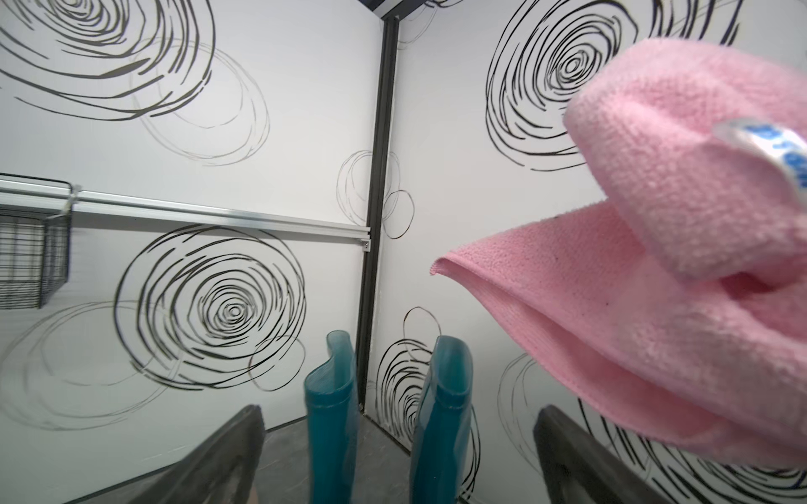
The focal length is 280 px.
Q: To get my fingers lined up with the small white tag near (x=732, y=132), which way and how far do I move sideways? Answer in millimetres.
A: right: 95 mm
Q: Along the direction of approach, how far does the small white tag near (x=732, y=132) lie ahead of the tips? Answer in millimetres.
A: approximately 24 mm
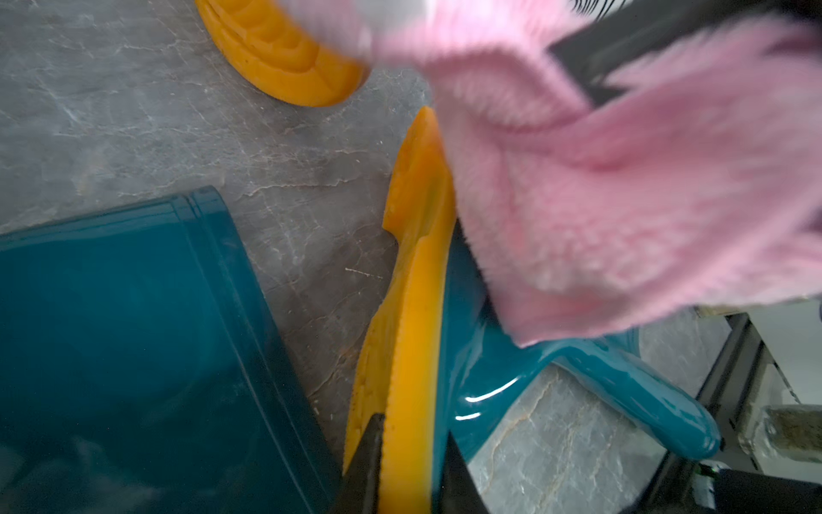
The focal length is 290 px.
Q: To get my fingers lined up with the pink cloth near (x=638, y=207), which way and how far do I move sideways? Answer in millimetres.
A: right: 39 mm
